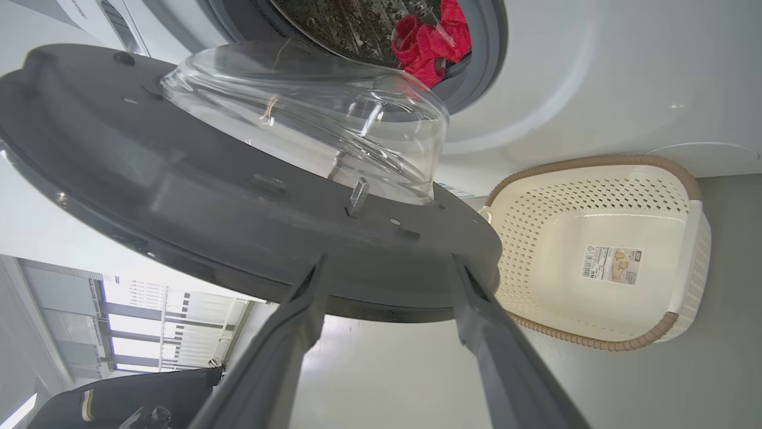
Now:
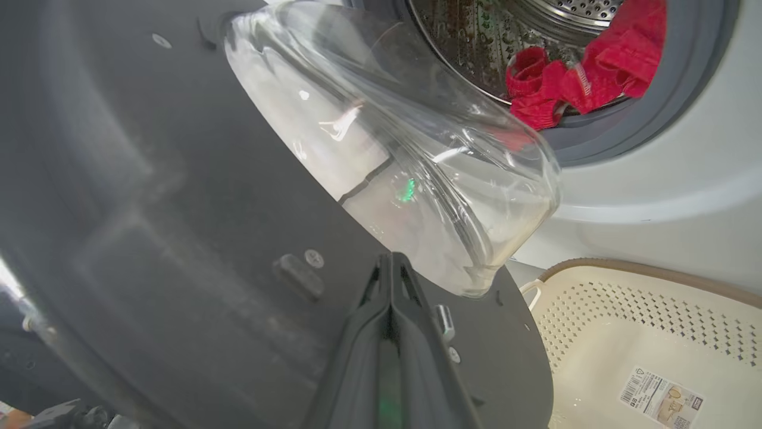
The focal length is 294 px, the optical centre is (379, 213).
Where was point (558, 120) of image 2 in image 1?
[443, 73]
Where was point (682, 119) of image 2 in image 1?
[506, 47]
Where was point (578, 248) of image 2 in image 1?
[507, 168]
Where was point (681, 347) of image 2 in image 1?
[617, 217]
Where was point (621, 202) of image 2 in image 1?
[513, 121]
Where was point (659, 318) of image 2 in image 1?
[591, 200]
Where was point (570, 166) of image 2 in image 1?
[465, 107]
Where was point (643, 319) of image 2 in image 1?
[581, 205]
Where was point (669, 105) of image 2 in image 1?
[490, 41]
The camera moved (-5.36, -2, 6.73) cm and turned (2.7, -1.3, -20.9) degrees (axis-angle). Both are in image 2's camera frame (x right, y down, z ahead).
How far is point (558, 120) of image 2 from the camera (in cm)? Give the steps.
Match in image 1: (443, 73)
Lens distortion: small
Corrected for the turn = (443, 73) rotated by (-2.7, 1.3, 20.9) degrees = (491, 121)
Parallax in x = 491 - 558 = -67 px
Pixels from centre = 491 - 379 = 112 px
Depth = (focal length * move right - pixels from centre * move ahead) / parallax = (294 * (-5.36) - 112 * 6.73) / (-67) = (-1575.84 - 753.76) / (-67) = -2329.6 / (-67) = 34.8 cm
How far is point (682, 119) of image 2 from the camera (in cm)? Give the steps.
Match in image 1: (506, 47)
Lens distortion: too large to triangulate
Estimated depth ~ 20.8 cm
